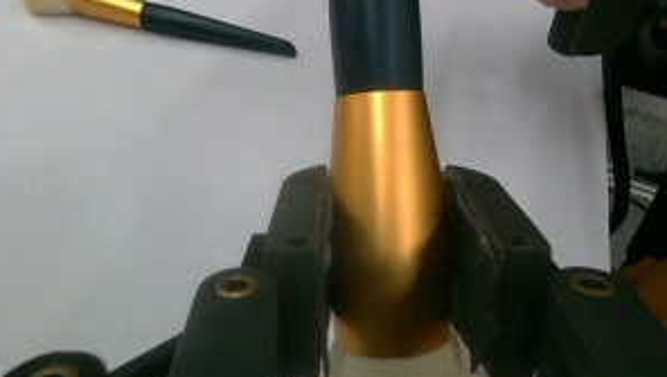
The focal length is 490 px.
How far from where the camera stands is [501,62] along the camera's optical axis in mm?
349

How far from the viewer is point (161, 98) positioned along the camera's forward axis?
0.904 ft

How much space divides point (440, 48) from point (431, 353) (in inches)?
12.03

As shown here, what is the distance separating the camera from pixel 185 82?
287 mm

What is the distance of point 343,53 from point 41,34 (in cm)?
29.0

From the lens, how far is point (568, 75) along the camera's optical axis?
1.153 ft

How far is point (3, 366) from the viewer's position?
0.578 ft

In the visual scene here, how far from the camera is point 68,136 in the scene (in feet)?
0.815

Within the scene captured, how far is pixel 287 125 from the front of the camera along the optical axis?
0.276m

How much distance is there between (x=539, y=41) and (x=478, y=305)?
1.182ft

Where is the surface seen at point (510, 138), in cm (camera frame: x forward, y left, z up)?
(29.7, -10.8, 3.0)

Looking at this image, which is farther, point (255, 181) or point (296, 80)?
point (296, 80)

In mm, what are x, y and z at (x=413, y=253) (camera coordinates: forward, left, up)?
(76, -12, -10)

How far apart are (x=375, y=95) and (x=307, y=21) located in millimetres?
291

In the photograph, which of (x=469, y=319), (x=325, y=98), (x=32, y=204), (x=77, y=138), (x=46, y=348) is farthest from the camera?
(x=325, y=98)

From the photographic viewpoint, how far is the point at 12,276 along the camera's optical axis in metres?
0.198

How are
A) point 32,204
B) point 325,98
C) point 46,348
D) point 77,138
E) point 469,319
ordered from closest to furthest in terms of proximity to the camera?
point 469,319 < point 46,348 < point 32,204 < point 77,138 < point 325,98

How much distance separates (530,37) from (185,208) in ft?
0.975

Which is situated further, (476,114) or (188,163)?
(476,114)

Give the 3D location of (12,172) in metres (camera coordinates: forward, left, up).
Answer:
(0.230, 0.150, 0.007)

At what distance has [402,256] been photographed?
0.075 meters

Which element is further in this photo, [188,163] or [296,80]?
[296,80]

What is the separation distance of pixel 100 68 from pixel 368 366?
0.268m
